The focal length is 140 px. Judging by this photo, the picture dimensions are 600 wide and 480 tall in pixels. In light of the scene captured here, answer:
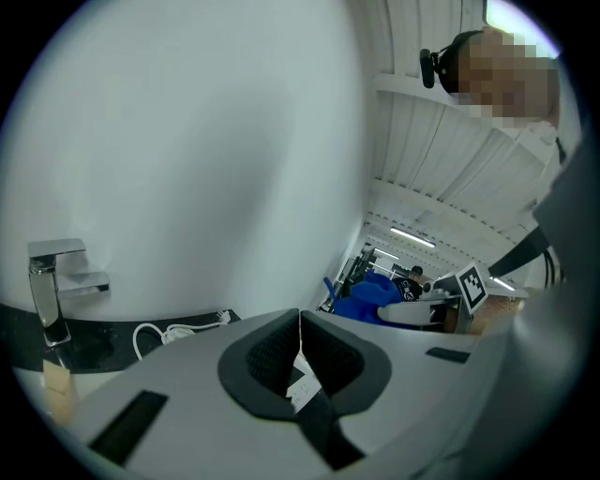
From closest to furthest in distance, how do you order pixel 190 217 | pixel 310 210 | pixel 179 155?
1. pixel 179 155
2. pixel 190 217
3. pixel 310 210

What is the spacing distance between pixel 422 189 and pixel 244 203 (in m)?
3.711

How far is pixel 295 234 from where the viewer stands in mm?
1046

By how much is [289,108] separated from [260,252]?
73.5 cm

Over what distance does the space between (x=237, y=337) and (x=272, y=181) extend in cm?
66.3

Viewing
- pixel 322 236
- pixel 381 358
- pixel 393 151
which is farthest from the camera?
pixel 393 151

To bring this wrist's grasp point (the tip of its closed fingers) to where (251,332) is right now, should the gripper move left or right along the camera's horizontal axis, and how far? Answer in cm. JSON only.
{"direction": "left", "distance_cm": 3.5}

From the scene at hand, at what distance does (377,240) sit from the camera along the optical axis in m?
6.065

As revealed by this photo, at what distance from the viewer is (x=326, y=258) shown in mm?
2209

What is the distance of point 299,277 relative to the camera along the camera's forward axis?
1.469m

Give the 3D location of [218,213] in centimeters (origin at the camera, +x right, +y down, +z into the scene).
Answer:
(-29.5, -9.5, 46.0)

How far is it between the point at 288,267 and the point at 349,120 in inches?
58.29

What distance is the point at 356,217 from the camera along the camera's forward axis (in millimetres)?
3201

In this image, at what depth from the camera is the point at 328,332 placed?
7.0 centimetres

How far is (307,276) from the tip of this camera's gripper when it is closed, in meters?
1.628

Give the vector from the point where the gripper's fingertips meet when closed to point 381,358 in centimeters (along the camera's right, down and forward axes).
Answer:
(2.5, -0.4, -6.6)

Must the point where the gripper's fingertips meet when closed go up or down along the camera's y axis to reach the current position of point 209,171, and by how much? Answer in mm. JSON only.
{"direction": "up", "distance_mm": 268}

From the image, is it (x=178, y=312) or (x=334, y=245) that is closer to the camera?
(x=178, y=312)

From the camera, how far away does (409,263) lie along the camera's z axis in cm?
575.4

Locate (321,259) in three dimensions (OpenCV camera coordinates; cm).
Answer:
(27.0, 26.9, 192.6)

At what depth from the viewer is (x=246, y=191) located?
52.7cm

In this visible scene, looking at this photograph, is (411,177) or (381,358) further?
(411,177)

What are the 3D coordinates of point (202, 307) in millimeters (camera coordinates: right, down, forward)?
(-435, 302, 516)

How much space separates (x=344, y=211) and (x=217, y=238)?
187.0 cm

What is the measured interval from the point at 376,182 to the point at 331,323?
3898mm

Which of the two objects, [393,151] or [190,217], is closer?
[190,217]

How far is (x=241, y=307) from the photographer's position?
2.546 feet
